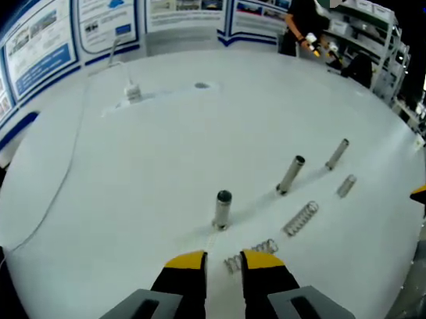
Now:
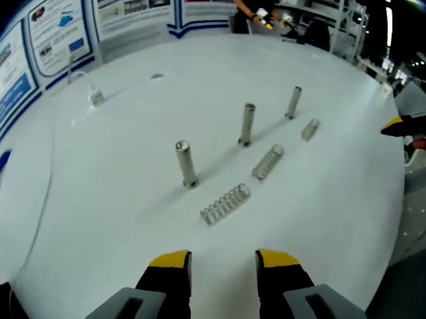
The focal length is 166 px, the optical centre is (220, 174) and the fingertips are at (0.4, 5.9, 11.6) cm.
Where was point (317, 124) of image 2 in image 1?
[354, 180]
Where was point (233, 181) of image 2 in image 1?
[263, 233]
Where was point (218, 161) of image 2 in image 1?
[252, 206]
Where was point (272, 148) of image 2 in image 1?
[308, 204]
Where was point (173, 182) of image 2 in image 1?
[202, 219]
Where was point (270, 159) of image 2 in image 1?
[303, 215]
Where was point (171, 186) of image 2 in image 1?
[199, 222]
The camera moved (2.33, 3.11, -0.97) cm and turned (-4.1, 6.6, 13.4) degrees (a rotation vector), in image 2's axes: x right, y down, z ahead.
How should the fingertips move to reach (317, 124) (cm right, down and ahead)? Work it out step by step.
Match in image 1: (354, 180)
Lens distortion: too large to triangulate
Estimated depth ≈ 23.3 cm
Right of the camera ≈ 16.1 cm
Down from the camera ≈ -8.2 cm
Offset = (right, down, depth) - fingertips = (16.1, -8.2, 23.3) - (0.4, 5.9, 11.6) = (15.7, -14.1, 11.7) cm
Would the fingertips close on that exact spot? no
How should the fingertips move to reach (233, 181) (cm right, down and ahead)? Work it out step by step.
Match in image 1: (263, 233)
Lens distortion: too large to triangulate
Estimated depth ≈ 18.1 cm
Right of the camera = (x - centre x) · depth / focal length = (233 - 220) · 18.1 / 166 = 1.4 cm
Down from the camera = (y - centre y) · depth / focal length = (181 - 174) · 18.1 / 166 = 0.8 cm
Offset = (right, down, depth) - fingertips = (1.4, 0.8, 18.1) - (0.4, 5.9, 11.6) = (1.0, -5.1, 6.5) cm
Would the fingertips close on that exact spot? no
